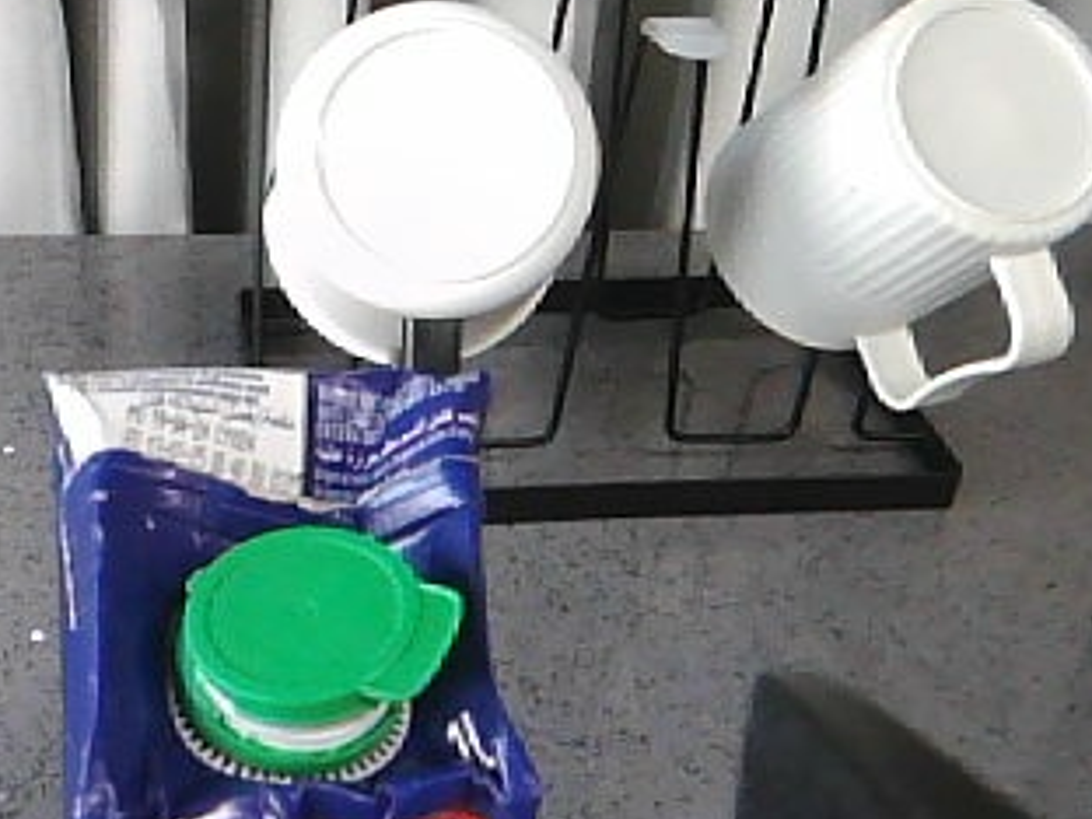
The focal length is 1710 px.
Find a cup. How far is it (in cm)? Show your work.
Position in the image: (922, 169)
Opposite edges: (830, 65), (1052, 358)
Size in pixels = sqrt((1052 - 830)^2 + (358 - 65)^2) = 368 px
Physical size: about 10.1 cm
Distance = focal length * physical size / size in pixels = 1710 * 10.1 / 368 = 46.9 cm
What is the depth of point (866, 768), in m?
0.094
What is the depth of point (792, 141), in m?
0.498
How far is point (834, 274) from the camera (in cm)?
50.1
